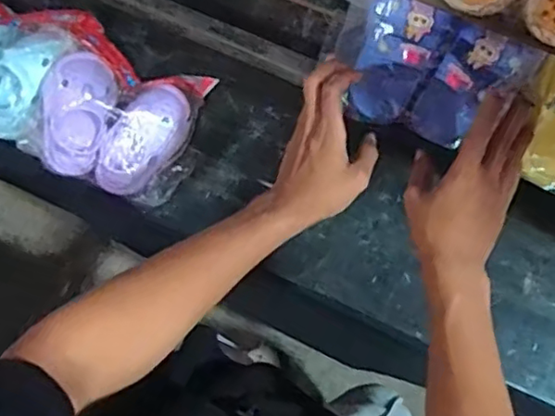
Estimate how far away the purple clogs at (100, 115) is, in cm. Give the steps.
Endpoints: (40, 96), (184, 149)
Actual size ≈ 20.6 cm
Size in pixels = √((184 − 40)² + (149 − 96)²) = 153 px
Focal length ≈ 600 px
Distance = focal length × actual size / size in pixels = 600 × 20.6 / 153 = 80.8 cm
